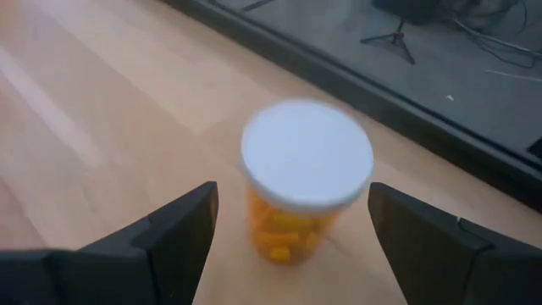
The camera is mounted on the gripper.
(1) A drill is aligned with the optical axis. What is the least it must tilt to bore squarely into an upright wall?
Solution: 51 degrees.
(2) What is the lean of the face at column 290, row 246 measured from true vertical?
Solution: 1 degree.
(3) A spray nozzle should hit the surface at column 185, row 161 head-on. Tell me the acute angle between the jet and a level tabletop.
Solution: 90 degrees.
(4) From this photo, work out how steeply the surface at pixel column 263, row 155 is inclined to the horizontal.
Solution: 2 degrees.
